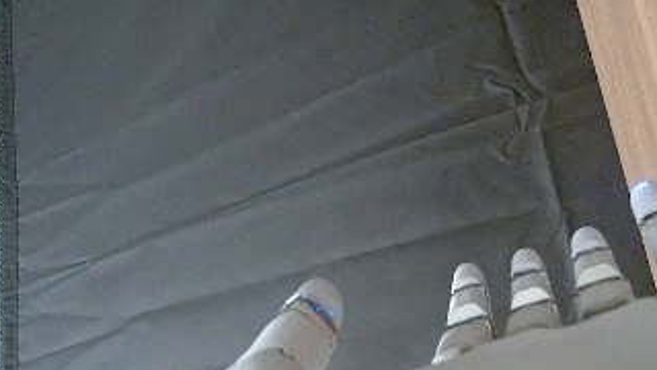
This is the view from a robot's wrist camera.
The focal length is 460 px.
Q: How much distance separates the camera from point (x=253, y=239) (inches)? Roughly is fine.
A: 24 in
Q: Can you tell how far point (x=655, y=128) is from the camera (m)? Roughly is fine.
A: 0.31 m
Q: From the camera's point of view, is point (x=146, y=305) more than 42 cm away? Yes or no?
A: Yes
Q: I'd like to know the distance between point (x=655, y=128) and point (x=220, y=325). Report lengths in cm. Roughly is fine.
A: 51 cm
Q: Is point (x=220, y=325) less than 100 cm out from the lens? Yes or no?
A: Yes
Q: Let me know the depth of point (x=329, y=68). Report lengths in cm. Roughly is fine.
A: 60 cm
